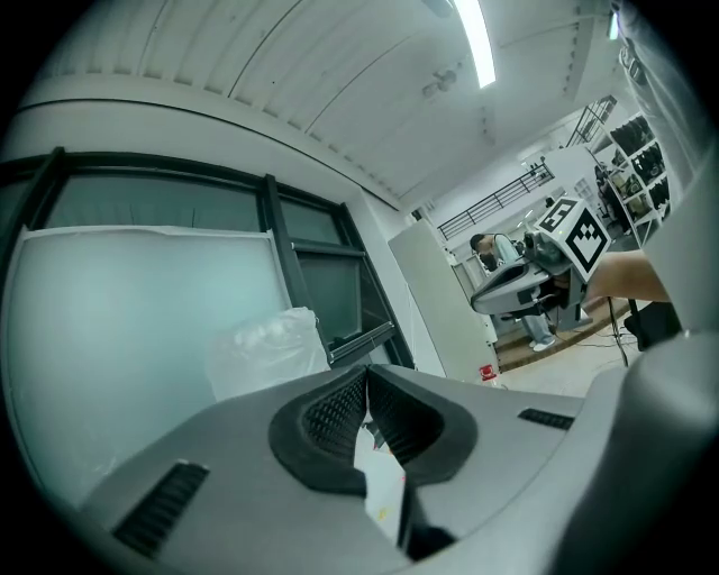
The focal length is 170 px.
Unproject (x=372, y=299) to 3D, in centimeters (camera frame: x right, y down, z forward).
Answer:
(11.3, 14.5, 171.1)

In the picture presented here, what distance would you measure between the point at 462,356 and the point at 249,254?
72.00 inches

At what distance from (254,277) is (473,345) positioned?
173.1 centimetres

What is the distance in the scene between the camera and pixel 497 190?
4945mm

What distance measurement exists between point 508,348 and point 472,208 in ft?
19.555

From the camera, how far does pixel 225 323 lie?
68.8 cm

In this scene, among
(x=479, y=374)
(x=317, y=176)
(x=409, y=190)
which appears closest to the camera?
(x=479, y=374)

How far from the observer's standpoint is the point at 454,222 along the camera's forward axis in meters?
5.991

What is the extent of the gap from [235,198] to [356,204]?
1.253 m

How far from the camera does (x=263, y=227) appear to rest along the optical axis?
117.9 centimetres

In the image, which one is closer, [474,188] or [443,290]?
[443,290]

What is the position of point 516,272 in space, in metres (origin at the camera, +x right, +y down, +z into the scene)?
(0.226, -0.019, 0.197)

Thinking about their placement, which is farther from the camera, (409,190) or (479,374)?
(409,190)

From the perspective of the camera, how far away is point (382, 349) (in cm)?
169.8

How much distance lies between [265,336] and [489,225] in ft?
24.064

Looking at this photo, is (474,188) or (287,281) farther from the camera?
(474,188)

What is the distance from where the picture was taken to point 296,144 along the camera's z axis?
1.118 m

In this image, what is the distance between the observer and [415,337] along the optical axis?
154.7cm

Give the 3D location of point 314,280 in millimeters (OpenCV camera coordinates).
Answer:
(-376, -39, 1321)

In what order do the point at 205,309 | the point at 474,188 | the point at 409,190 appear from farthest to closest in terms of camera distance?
the point at 474,188 → the point at 409,190 → the point at 205,309

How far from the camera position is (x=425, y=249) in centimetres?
147.4

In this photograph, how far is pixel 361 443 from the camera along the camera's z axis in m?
0.348

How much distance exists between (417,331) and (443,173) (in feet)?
7.907
